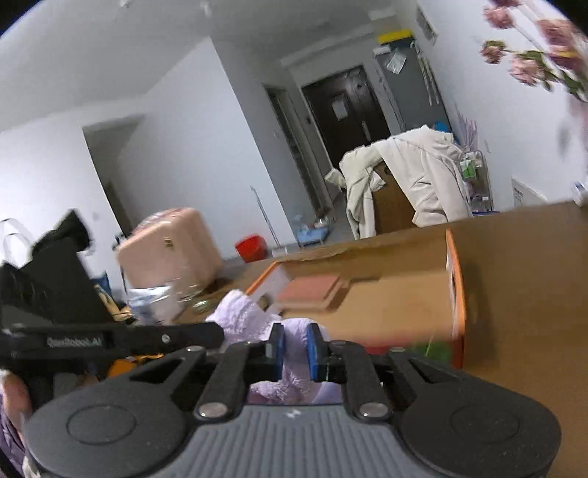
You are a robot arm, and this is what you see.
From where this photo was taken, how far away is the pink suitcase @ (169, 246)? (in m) About 0.67 metres.
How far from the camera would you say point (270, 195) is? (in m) About 2.88 metres.
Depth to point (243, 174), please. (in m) About 2.85 metres.
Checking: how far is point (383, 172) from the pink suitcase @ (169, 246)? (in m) About 0.85 metres.
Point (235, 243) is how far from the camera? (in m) About 3.36 metres.
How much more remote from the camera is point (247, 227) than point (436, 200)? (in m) About 2.25 metres.
